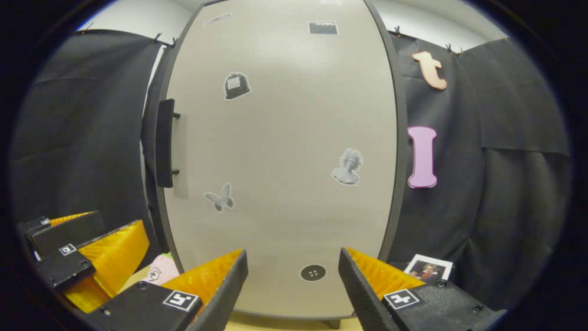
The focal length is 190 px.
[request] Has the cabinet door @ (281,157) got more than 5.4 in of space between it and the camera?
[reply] Yes
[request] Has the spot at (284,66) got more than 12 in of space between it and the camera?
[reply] No
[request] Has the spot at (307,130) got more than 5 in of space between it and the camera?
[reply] Yes
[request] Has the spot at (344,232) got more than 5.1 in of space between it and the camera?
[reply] Yes
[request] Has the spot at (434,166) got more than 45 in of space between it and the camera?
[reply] No
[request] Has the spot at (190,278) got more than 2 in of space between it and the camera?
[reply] Yes
